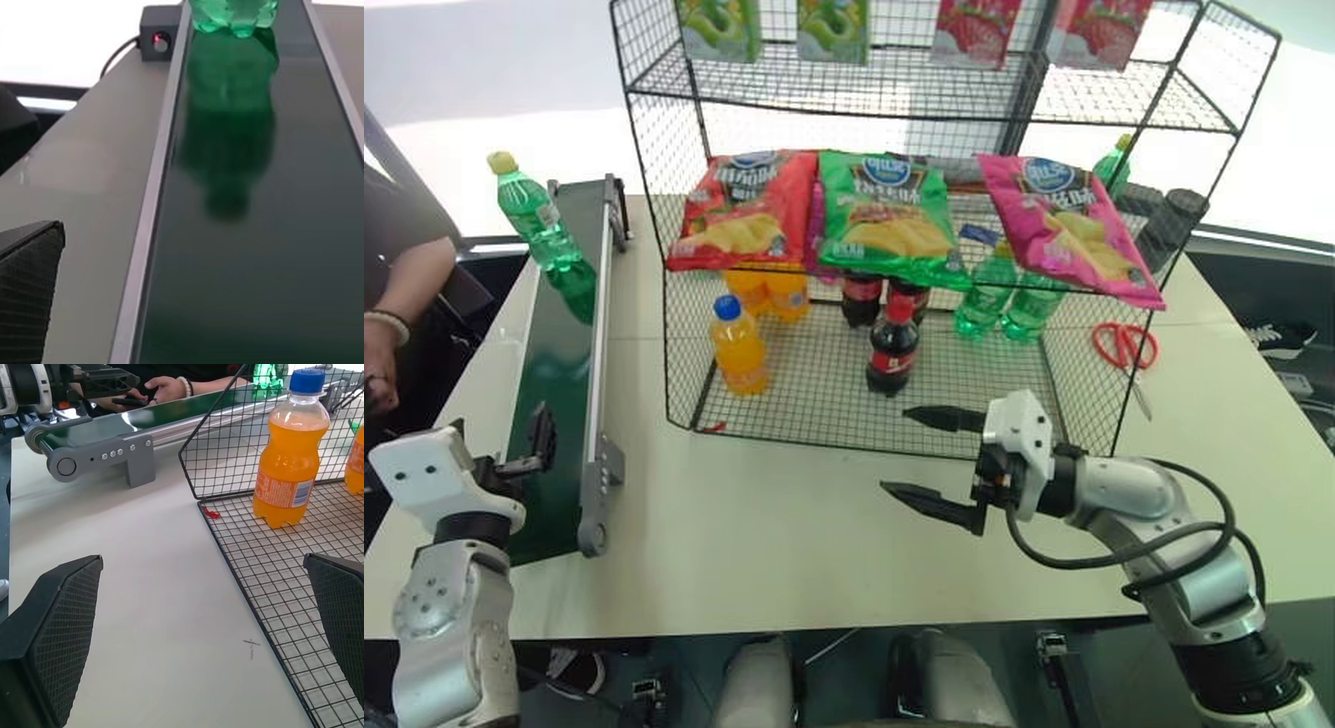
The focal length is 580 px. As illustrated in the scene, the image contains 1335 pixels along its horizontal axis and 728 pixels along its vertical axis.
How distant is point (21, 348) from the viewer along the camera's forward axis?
0.082 metres

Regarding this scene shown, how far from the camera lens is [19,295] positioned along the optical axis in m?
0.082

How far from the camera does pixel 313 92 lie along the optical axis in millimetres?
296

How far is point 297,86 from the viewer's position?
30.3 centimetres

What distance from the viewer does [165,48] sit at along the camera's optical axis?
50.9 centimetres

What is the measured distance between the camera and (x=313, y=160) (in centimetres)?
23.3

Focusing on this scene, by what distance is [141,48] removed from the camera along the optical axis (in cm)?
52.3

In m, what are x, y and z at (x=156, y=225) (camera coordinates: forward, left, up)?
(0.204, 0.009, -0.015)

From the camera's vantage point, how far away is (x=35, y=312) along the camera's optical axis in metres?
0.089

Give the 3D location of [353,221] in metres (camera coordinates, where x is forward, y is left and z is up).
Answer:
(0.199, -0.060, -0.014)

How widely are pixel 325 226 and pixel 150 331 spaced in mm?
74

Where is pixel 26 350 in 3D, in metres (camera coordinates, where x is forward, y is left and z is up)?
(0.085, 0.023, -0.025)

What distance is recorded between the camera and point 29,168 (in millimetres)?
398
